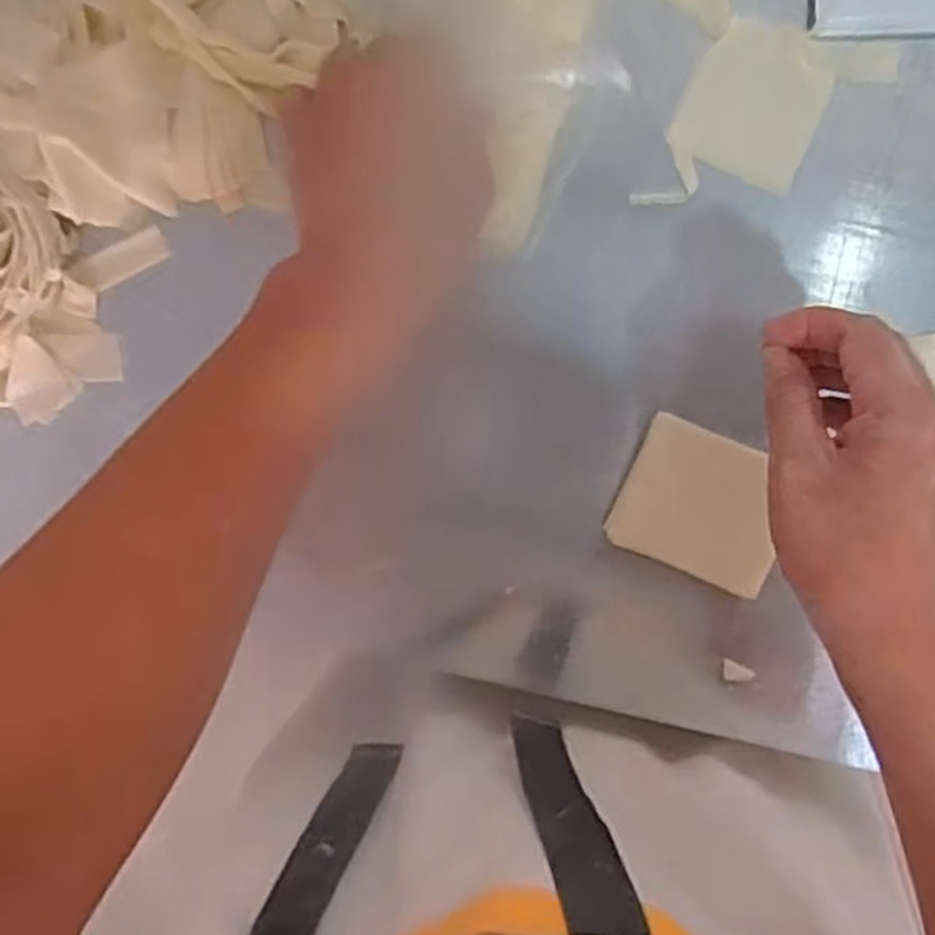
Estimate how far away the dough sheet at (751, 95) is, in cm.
53.3
